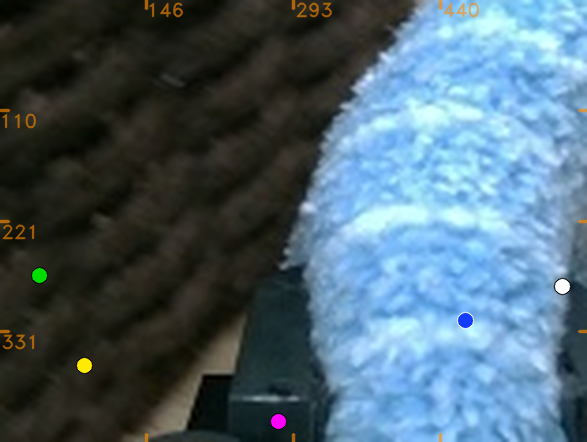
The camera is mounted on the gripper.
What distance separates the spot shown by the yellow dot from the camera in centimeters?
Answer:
I'd estimate 13.6 cm.
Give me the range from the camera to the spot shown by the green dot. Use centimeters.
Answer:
It's roughly 12.3 cm from the lens.
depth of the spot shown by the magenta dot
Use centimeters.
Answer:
7.3 cm.
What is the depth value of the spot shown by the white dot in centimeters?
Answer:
It's about 8.4 cm away.
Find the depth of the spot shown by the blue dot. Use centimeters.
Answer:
It's roughly 7.5 cm from the lens.
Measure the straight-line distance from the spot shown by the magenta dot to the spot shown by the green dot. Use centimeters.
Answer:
roughly 6.3 cm
